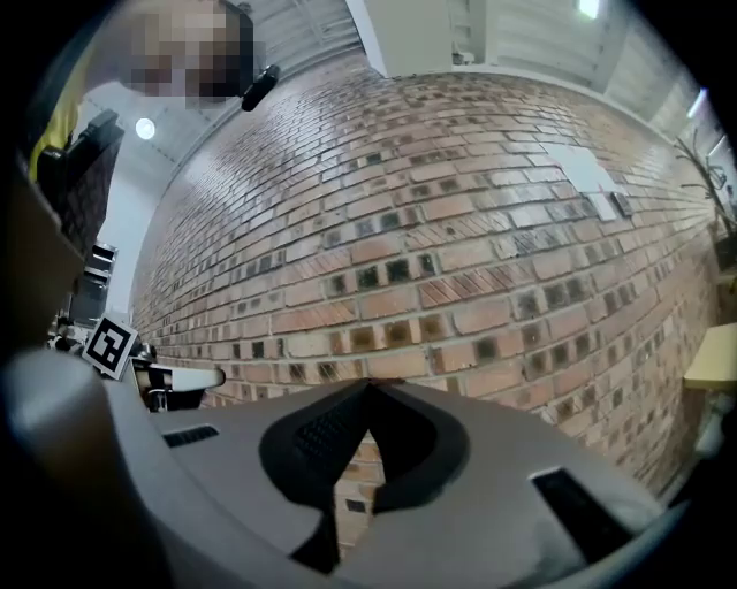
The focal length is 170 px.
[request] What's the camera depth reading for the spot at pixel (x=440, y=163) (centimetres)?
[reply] 37.9cm
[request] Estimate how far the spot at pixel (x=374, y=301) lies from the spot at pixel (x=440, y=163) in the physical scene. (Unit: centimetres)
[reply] 40.1cm
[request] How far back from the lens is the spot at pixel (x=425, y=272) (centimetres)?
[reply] 33.5cm
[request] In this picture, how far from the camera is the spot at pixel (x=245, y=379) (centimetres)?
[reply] 40.3cm
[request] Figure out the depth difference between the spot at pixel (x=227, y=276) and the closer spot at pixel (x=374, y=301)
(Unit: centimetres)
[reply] 15.9cm
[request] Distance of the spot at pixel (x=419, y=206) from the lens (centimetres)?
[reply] 36.9cm
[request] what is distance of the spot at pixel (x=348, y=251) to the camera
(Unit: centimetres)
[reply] 39.2cm
